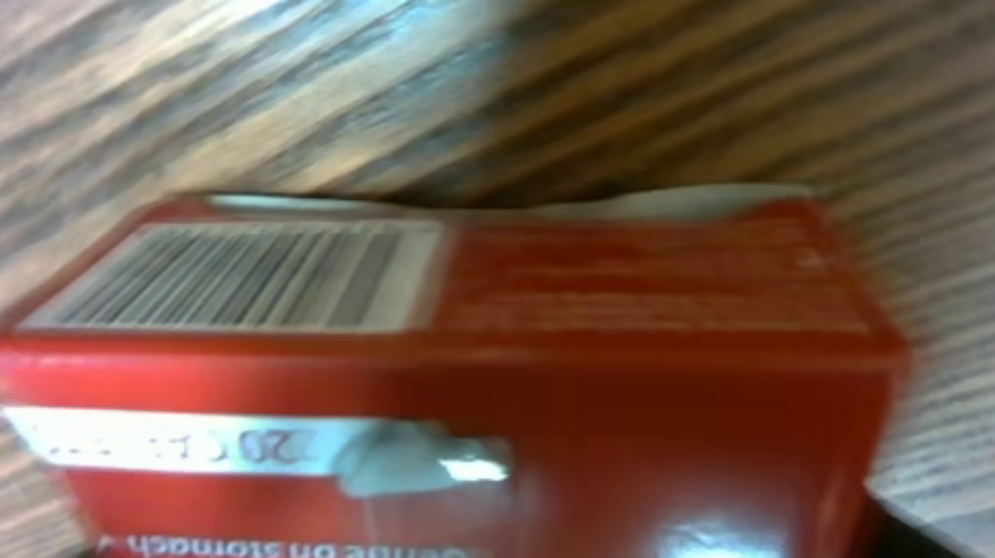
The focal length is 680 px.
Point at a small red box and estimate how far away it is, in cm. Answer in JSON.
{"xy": [646, 366], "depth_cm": 4.9}
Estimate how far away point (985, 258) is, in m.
0.075
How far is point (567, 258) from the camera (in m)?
0.061
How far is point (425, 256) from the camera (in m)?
0.062
